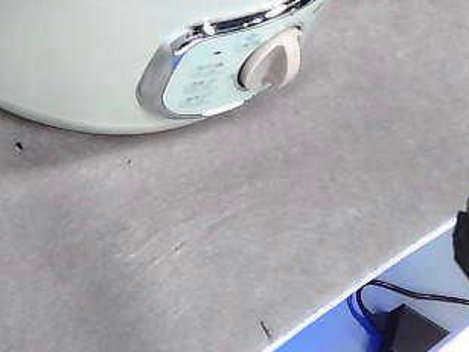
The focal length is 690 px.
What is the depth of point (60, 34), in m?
0.290
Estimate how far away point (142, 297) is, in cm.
33.8
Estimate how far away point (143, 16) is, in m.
0.282
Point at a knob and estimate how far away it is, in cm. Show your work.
Location: (273, 61)
Edge pixels: (248, 89), (300, 38)
Size in pixels = sqrt((300 - 248)**2 + (89 - 38)**2) = 73 px
True size ~ 3.7 cm
Depth = focal length * true size / size in pixels = 690 * 3.7 / 73 = 35.0 cm
